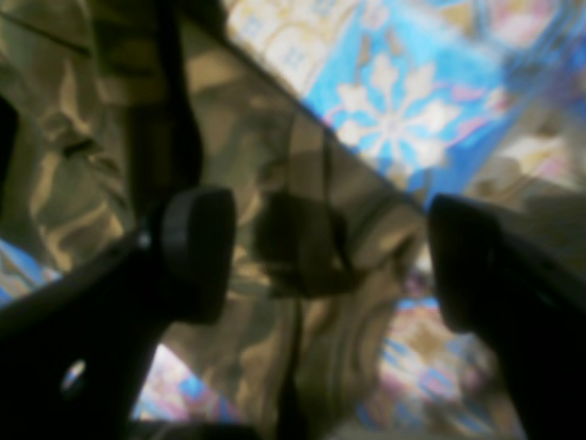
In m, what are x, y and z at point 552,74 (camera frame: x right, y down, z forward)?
(0.110, -0.062, 0.132)

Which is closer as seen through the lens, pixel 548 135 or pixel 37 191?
pixel 548 135

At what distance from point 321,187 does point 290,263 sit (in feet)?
0.117

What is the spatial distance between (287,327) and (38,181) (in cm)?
15.1

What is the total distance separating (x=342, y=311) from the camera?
15.1 centimetres

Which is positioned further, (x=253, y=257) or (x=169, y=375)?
(x=169, y=375)

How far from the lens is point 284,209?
0.473ft

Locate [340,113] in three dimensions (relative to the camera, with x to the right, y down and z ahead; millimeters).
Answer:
(24, -52, 163)

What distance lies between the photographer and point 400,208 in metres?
0.150

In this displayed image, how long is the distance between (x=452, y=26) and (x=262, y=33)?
91 millimetres

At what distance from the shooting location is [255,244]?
0.493 ft

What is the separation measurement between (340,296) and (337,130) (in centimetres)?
8.0

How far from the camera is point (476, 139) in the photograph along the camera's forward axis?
0.474 ft

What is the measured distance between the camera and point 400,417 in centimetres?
17.6

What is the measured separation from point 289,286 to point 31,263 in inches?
6.37

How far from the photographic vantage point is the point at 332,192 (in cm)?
13.9

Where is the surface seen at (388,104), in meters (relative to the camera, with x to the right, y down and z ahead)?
(0.045, -0.055, 0.155)

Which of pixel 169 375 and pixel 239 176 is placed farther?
pixel 169 375

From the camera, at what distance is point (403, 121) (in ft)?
0.505

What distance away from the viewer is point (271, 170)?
0.144 m

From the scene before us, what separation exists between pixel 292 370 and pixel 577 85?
17.7 centimetres
